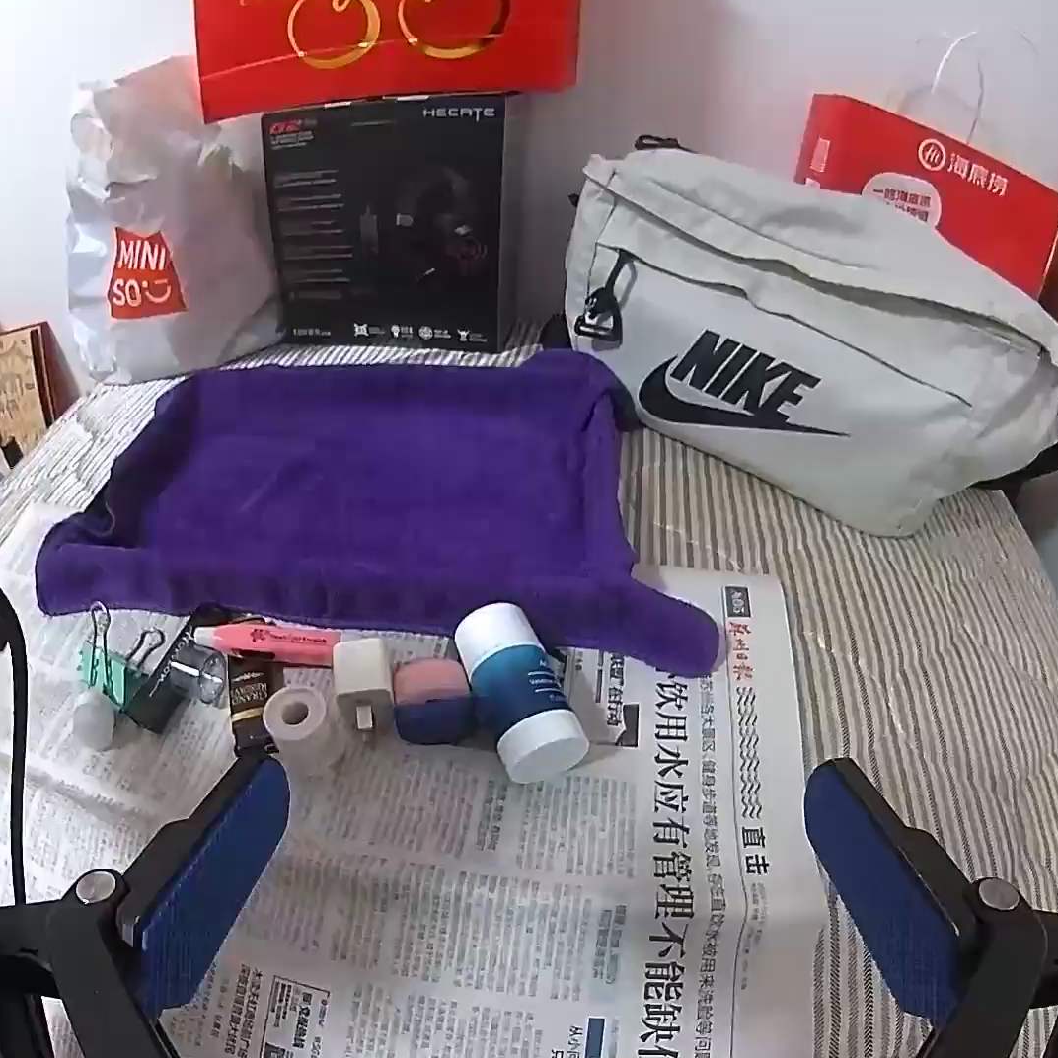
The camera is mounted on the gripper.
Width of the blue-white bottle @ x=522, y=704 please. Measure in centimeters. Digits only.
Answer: 3.6
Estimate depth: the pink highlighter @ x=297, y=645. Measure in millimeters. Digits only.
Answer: 274
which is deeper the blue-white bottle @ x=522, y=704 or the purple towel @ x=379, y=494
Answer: purple towel
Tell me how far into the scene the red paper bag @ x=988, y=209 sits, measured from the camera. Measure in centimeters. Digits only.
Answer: 32.8
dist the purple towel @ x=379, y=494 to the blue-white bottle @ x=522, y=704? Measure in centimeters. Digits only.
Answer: 18.8
